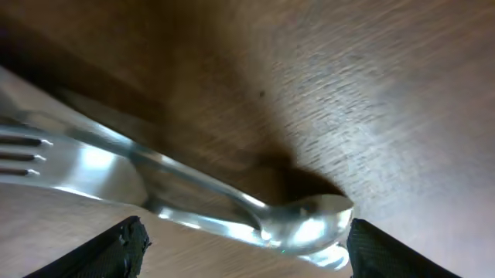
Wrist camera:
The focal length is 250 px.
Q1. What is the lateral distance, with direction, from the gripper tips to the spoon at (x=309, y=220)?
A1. right: 29mm

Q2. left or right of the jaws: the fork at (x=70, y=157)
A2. left

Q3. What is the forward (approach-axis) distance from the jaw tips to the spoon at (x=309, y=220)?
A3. about 16mm

